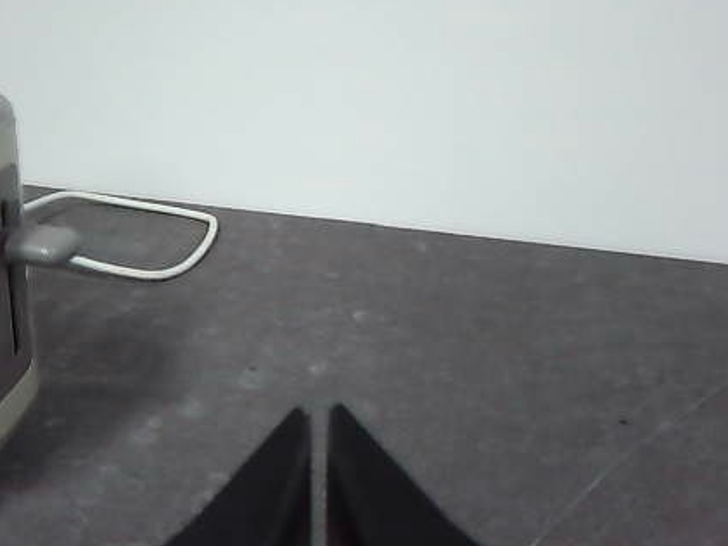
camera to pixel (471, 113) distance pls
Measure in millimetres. Roughly 714 millimetres.
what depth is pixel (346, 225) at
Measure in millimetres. Roughly 759 millimetres.
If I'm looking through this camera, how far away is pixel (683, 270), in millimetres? Roughly 726 millimetres.
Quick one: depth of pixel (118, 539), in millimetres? Roughly 355 millimetres.
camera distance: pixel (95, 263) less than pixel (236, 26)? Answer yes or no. Yes.
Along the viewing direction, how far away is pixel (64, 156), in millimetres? Roughly 776 millimetres.
